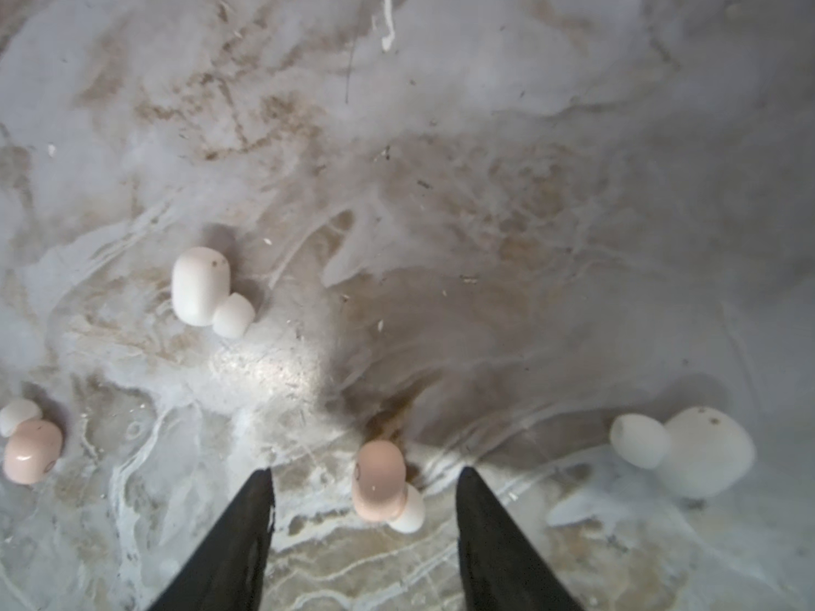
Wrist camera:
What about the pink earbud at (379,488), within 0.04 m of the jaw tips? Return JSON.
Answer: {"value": true}
